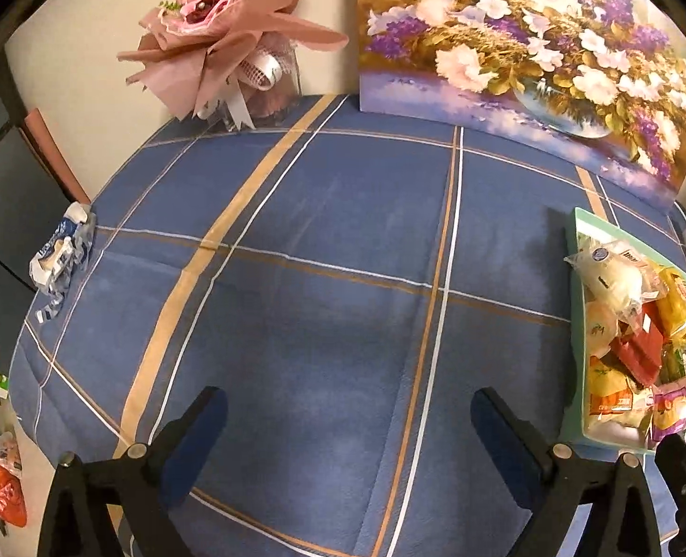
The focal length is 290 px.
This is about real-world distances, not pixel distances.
Operator: Say how far pixel (x=451, y=282) is from pixel (x=401, y=107). Use a full sentence.
Robot: The segment joining pixel (x=451, y=282) and pixel (x=401, y=107) has a length of 0.307 m.
Operator: Does pixel (x=264, y=392) appear deeper in the image than pixel (x=455, y=508)? (yes/no)
Robot: yes
Operator: I'm checking: pixel (x=451, y=282) further than 0.3 m from the camera? (yes/no)
Robot: no
Operator: What's the camera depth reading for pixel (x=401, y=107)? Use a full sentence.
Robot: Pixel (x=401, y=107) is at a depth of 0.382 m.
Operator: How far is it from pixel (x=391, y=502) over to pixel (x=487, y=259)? Use a full sentence.
Robot: The estimated distance from pixel (x=487, y=259) to pixel (x=391, y=502) is 0.212 m.
